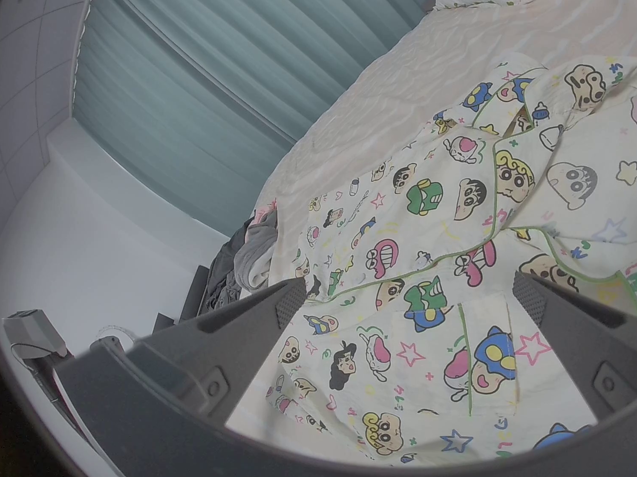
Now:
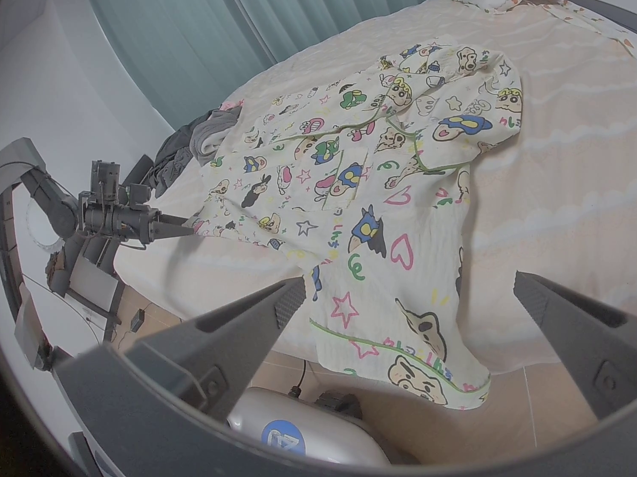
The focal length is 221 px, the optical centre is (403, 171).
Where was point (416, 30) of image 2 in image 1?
[440, 58]
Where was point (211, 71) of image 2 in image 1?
[235, 169]
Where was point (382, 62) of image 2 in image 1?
[438, 123]
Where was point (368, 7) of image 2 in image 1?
[363, 52]
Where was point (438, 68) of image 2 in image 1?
[546, 112]
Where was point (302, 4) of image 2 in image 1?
[297, 75]
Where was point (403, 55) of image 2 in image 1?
[471, 106]
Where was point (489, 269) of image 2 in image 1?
out of view
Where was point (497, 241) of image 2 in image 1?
out of view
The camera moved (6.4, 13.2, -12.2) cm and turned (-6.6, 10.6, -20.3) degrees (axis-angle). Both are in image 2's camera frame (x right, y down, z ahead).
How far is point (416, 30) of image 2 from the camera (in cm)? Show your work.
In image 1: (440, 58)
Lens distortion: too large to triangulate
Depth ≈ 62.6 cm
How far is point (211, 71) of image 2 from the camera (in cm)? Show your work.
In image 1: (235, 169)
Lens distortion: too large to triangulate
Depth ≈ 143.0 cm
